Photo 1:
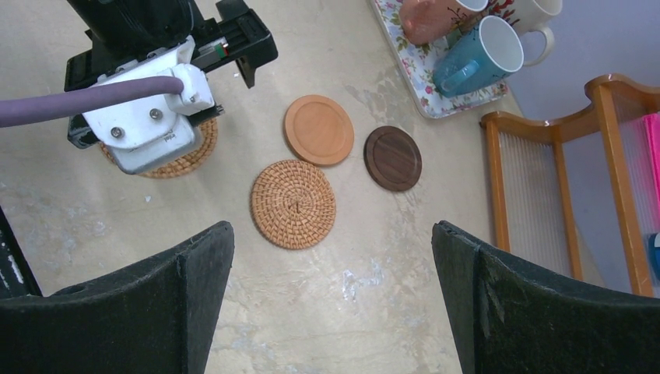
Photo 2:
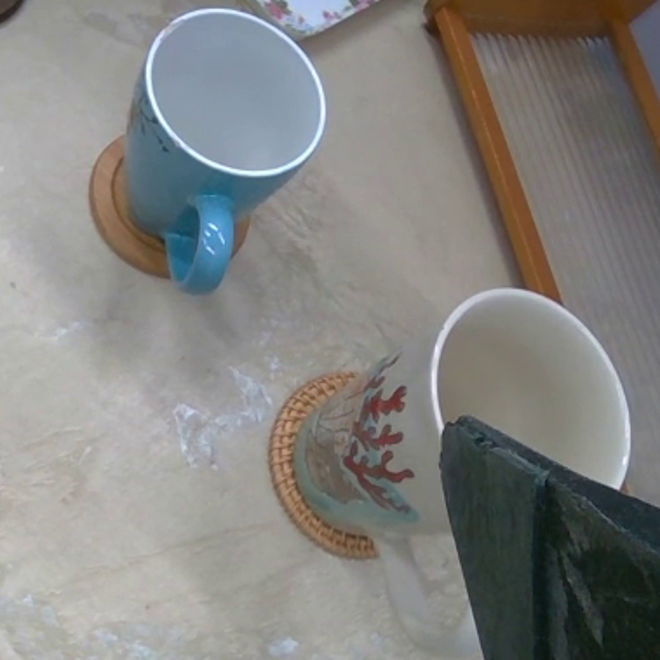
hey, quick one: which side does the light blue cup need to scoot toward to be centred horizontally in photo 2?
Right.
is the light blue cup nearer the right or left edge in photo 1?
Right.
